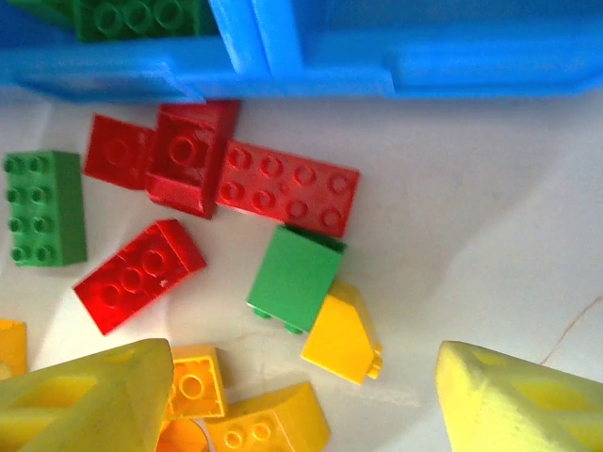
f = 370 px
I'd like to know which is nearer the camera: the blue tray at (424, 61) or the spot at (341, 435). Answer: blue tray at (424, 61)
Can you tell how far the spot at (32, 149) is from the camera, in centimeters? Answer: 22.0
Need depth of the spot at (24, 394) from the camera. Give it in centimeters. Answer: 6.5
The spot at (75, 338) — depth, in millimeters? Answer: 225
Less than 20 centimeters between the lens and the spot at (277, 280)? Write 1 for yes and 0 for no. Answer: 1
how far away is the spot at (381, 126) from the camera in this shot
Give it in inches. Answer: 7.0
